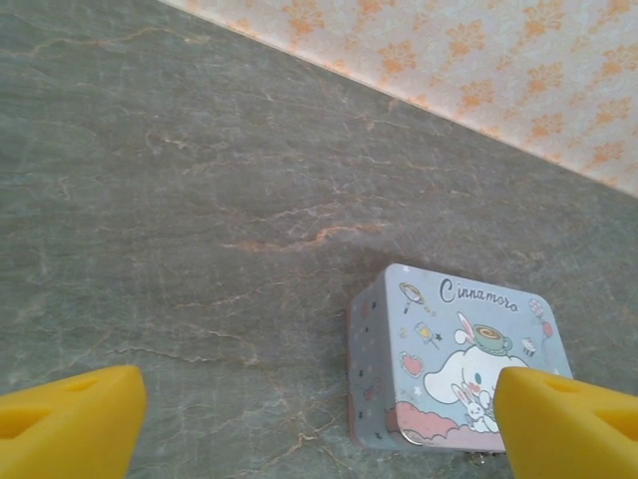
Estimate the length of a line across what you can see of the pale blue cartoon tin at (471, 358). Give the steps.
True size ≈ 18.3 cm
Edge pixels: (348, 356), (566, 360)
Size in the image = √((566 − 348)² + (360 − 356)²) = 218 px
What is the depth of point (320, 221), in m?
0.400
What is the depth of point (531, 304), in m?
0.345
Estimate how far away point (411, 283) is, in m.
0.304
